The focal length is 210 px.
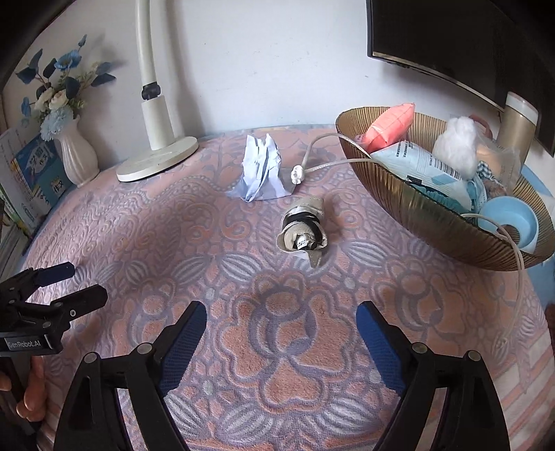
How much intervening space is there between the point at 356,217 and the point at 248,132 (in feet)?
0.89

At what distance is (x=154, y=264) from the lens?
165 millimetres

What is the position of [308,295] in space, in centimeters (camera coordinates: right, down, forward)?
(1.9, 3.3, 14.1)

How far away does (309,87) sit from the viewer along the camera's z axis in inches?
12.82

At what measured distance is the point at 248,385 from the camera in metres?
0.10

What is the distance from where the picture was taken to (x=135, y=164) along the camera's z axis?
28.2cm

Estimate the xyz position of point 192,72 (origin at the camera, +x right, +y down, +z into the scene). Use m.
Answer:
(-0.166, -0.328, 0.279)

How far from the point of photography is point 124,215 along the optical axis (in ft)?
0.71

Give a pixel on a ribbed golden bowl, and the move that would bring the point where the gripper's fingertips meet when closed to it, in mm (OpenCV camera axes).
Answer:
[434, 222], offset (89, -50, -28)

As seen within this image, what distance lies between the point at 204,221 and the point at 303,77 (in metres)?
0.34

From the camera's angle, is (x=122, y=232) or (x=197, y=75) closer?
(x=122, y=232)

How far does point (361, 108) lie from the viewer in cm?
21.1

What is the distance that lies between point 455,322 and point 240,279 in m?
0.17

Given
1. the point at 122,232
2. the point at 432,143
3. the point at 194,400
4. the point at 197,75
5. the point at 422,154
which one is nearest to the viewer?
the point at 194,400

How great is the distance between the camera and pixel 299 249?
14.5 cm

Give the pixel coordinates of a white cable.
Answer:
[325, 163]

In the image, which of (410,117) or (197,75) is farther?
(197,75)

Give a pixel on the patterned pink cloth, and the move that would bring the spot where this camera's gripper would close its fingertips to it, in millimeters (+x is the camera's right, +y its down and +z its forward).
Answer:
(278, 347), offset (-2, 25, -10)

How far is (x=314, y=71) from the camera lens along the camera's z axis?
300 millimetres

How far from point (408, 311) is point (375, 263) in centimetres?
4.5
